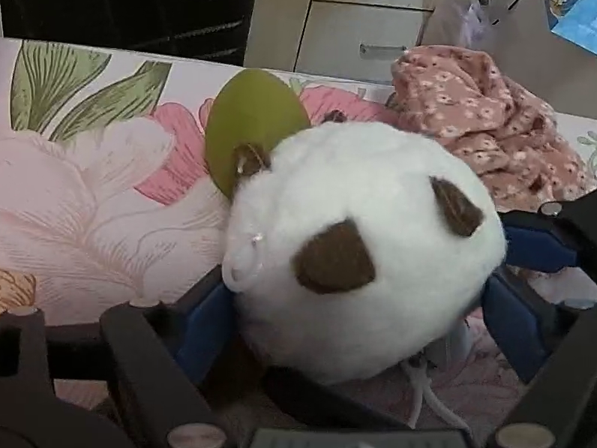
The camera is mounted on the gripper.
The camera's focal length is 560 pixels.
The location of the round white plush toy at 366,254: how do I move the pink floral cloth at 486,126 there, using the camera's left/right, up/down and forward/back?
a) 45 mm right; 31 mm down; 74 mm back b) 45 mm right; 31 mm up; 74 mm back c) 45 mm left; 31 mm down; 74 mm back d) 45 mm left; 31 mm up; 74 mm back
c
With respect to the camera, is the flowered bed cover at 66,193 moved farther or closer when it's brought to the round white plush toy?
a) farther b) closer
b
So in this shot, is the green leaf right or left of the flowered bed cover at 66,193?
a) right b) left
a
Considering only the vertical axis of the image, is the green leaf down or up from the round white plush toy?
a) down b) up
b
